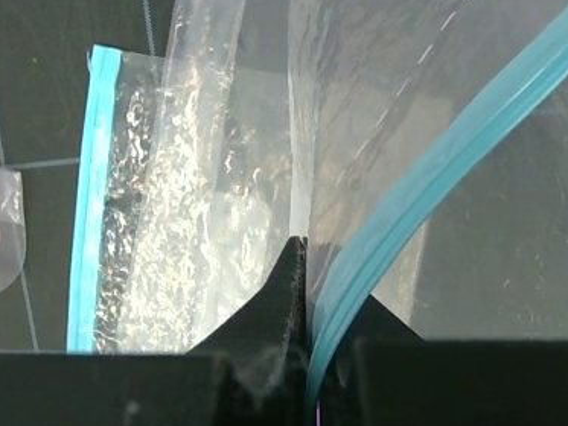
Estimate how far the spot at pixel [99, 25] lies from the spot at pixel [51, 236] in the physical scene.
0.119m
Estimate how far the spot at pixel [555, 384] lies from the spot at pixel [102, 228] in the physical scene.
0.313m
Estimate how far the spot at pixel [446, 257] lies from the spot at pixel [111, 280] in the physical scene.
0.177m
How far back from the lens is the spot at pixel [51, 236]?
0.340m
